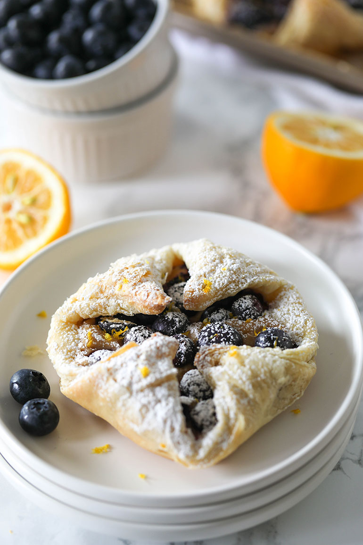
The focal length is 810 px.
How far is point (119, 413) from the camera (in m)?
0.32
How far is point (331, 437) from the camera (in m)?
0.32
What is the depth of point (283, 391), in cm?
33.1
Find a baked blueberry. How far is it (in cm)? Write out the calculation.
Location: (219, 335)
Edge pixels: (199, 334), (242, 336)
Size in the image = √((242 - 199)² + (336 - 334)²) = 43 px
Real size ≈ 1.8 cm
Depth = focal length · real size / size in the image = 810 · 1.8 / 43 = 33.9 cm
